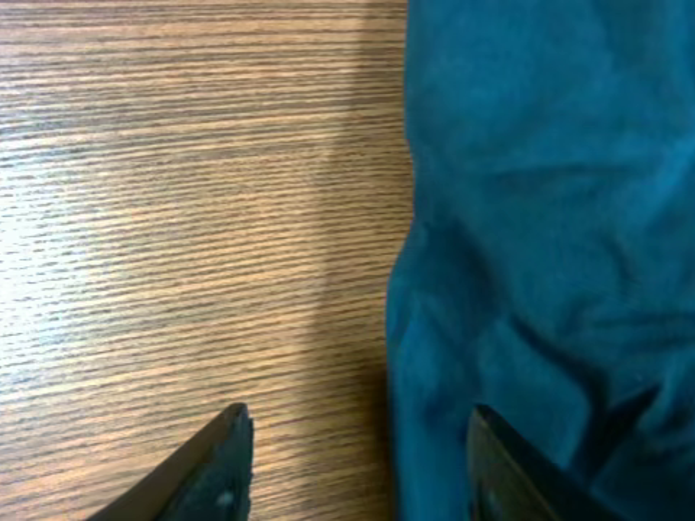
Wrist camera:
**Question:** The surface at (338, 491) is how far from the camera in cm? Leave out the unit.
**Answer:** 15.5

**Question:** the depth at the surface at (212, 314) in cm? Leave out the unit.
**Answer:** 14.5

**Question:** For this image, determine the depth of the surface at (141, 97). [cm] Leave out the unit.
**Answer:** 13.9

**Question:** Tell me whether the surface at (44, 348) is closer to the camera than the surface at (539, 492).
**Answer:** Nope

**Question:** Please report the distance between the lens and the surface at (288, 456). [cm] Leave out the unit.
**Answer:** 15.1

